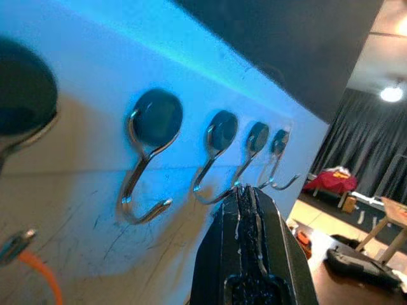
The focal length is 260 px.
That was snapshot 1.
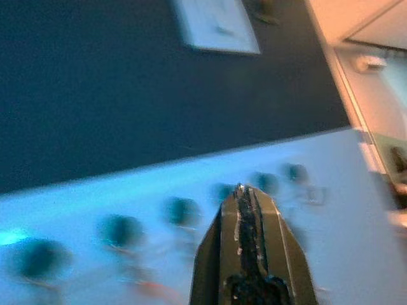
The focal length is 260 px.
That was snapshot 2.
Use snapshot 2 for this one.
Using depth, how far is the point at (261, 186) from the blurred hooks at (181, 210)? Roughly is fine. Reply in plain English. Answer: Around 9 centimetres.
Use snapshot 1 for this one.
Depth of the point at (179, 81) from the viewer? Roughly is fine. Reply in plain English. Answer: 9 centimetres, roughly.
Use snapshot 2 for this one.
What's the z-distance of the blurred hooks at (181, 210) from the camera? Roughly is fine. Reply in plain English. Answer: It's roughly 20 centimetres from the lens.
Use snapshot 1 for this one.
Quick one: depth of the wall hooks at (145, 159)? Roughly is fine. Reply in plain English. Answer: Around 9 centimetres.
